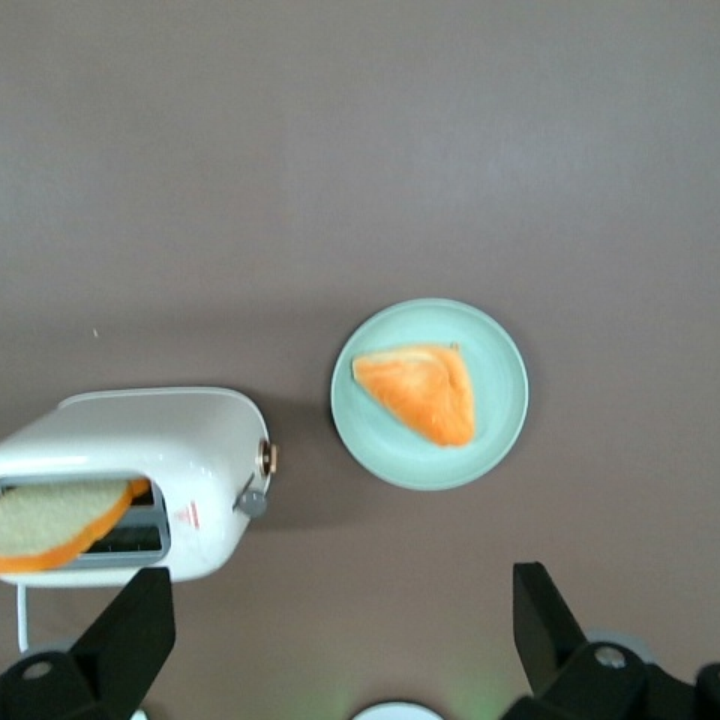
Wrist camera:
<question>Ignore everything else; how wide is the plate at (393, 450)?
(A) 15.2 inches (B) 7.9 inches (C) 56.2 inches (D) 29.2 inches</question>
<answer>B</answer>
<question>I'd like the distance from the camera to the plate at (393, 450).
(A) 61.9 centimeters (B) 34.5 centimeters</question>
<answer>A</answer>
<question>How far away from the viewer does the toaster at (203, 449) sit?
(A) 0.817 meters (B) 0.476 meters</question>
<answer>B</answer>
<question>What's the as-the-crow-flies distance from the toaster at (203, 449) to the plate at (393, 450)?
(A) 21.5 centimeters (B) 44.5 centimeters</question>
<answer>A</answer>
